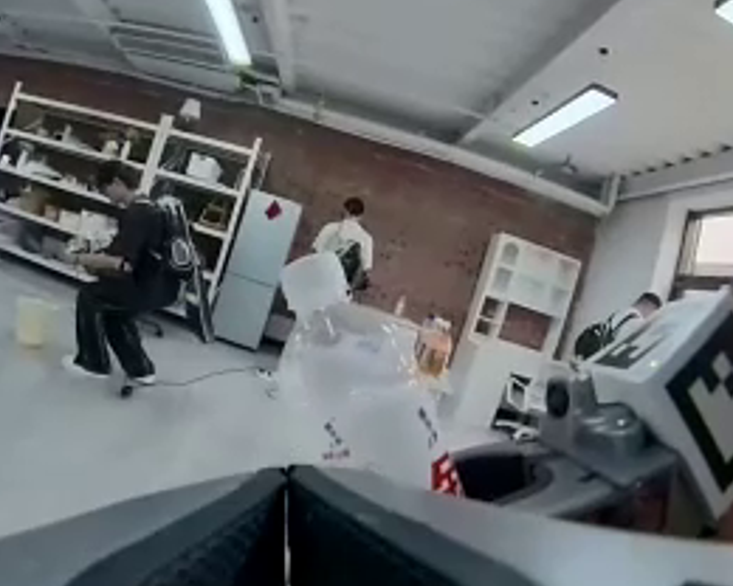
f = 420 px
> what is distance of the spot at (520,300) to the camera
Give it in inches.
191.5 in.
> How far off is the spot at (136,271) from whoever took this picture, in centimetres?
207.0 cm.
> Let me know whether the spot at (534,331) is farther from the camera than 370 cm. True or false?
True.
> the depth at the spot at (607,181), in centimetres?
466.9 cm.
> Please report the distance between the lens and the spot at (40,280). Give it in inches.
137.1 in.
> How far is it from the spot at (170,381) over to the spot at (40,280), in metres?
2.255 m.
